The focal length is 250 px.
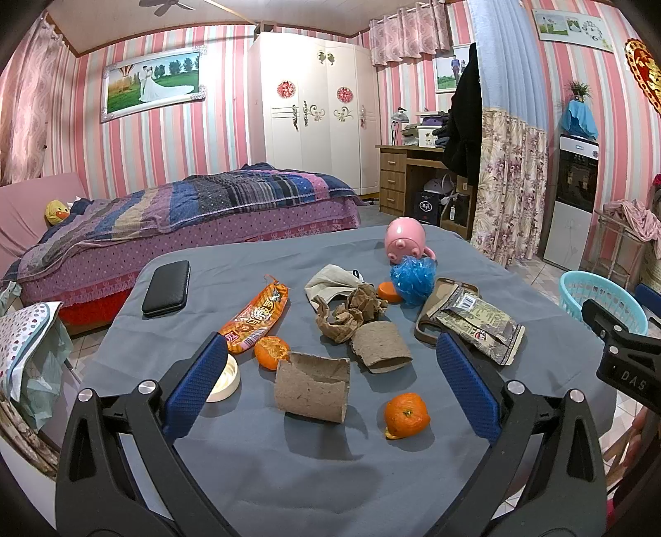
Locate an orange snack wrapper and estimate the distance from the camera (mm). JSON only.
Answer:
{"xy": [258, 316], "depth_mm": 322}

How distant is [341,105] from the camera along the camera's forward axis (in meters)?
2.635

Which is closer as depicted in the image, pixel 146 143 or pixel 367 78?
pixel 146 143

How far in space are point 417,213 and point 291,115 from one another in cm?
167.6

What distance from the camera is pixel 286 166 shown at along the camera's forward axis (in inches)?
101.62

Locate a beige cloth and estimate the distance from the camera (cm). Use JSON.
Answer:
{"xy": [333, 281], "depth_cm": 37.2}

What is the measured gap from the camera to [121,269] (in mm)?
896

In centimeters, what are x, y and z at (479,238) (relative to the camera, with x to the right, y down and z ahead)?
(78.6, -12.9, 118.8)

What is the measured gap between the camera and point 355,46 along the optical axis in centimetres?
237.1

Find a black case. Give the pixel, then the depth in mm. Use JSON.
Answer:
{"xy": [167, 287], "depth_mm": 372}

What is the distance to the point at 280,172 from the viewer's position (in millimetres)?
1682

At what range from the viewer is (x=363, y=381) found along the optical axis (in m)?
0.233

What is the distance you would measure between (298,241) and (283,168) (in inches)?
89.54

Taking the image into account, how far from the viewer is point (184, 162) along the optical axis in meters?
2.471

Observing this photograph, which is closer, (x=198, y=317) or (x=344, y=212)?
(x=198, y=317)

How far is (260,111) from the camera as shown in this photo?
240.5cm

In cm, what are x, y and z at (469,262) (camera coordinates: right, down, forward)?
(27.1, -0.1, 44.7)

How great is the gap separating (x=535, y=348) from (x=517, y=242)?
150.0 centimetres

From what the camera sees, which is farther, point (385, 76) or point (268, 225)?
point (385, 76)

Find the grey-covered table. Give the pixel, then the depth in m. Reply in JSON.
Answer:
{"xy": [289, 475], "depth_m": 0.145}

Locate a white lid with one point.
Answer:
(225, 378)

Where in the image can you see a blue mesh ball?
(413, 279)

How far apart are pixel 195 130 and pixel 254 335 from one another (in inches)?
120.34
